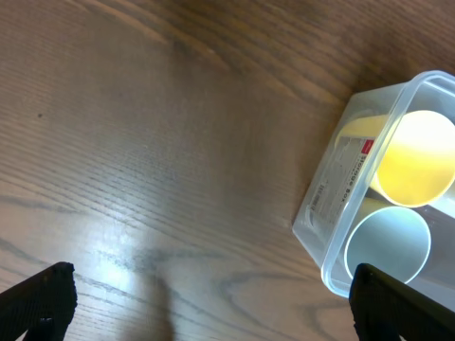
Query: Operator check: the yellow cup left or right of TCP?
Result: right
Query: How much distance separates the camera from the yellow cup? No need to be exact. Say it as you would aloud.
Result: twenty-six centimetres
